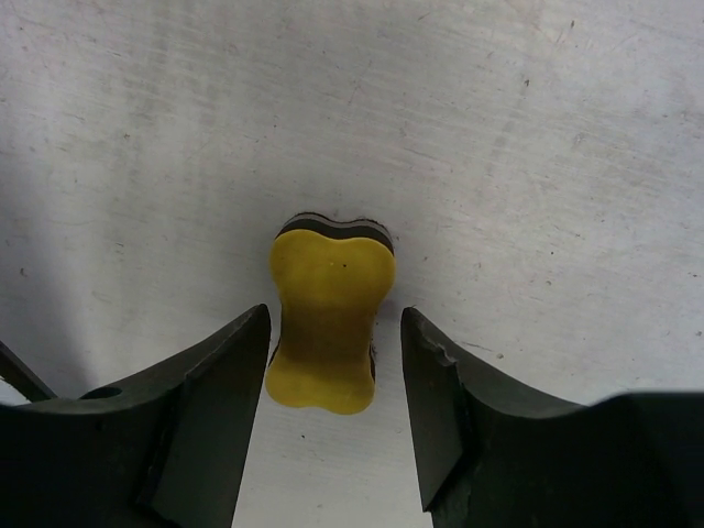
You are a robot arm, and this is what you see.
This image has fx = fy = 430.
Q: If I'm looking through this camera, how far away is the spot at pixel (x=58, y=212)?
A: ~150 millimetres
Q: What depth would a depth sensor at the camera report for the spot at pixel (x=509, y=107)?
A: ~129 millimetres
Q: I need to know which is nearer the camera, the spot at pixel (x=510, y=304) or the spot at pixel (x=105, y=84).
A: the spot at pixel (x=105, y=84)
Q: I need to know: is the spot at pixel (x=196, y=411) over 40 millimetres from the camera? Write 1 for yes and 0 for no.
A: 1
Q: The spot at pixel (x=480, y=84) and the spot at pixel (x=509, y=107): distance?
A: ~12 millimetres
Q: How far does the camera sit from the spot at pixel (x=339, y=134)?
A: ~135 millimetres
